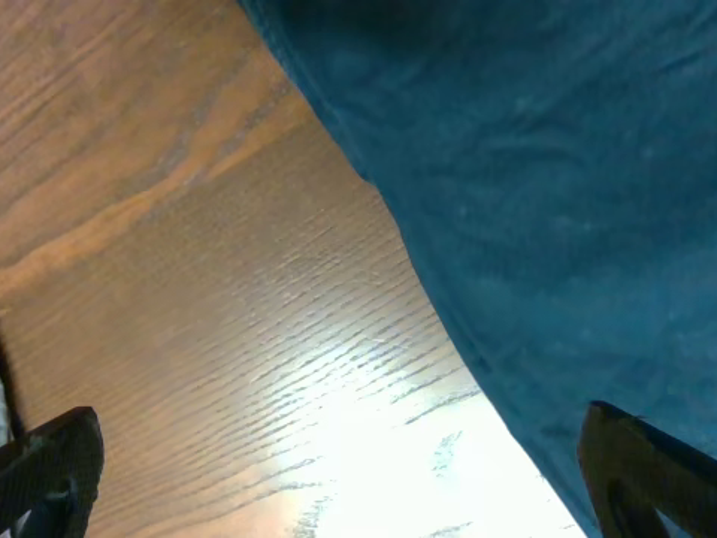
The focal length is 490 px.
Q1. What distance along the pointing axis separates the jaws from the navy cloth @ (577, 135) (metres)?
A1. Approx. 0.154 m.

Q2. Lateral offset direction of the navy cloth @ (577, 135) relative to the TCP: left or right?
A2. Right.

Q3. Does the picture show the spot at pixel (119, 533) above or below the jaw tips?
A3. Below.

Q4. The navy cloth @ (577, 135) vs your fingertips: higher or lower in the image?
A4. Higher.

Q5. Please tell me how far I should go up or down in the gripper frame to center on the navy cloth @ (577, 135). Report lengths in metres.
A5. Up by 0.035 m.

